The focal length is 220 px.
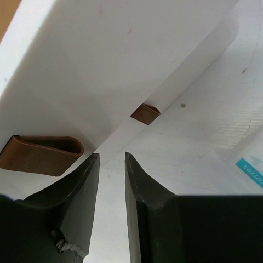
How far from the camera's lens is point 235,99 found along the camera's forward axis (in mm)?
236

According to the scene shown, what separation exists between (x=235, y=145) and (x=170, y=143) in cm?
7.4

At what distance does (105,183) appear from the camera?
32.7cm

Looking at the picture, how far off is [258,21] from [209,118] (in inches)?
4.36

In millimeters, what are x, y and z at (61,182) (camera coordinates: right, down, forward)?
(-30, 22, 91)

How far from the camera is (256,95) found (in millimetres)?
226

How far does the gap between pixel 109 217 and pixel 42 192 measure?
10.39 inches

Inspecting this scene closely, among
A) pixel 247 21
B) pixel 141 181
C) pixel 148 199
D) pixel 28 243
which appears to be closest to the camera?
pixel 28 243

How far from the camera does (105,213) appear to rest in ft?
1.06

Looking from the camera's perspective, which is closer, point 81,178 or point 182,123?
point 81,178

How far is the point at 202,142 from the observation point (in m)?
0.25

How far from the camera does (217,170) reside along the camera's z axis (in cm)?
22.3

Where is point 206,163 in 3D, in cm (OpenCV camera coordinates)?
(8.1, 3.5, 23.7)

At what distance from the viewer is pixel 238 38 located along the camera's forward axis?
23.8 cm

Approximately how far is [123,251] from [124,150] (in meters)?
0.14

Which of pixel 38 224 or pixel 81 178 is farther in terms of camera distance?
pixel 81 178

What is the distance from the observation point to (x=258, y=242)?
3.0 cm
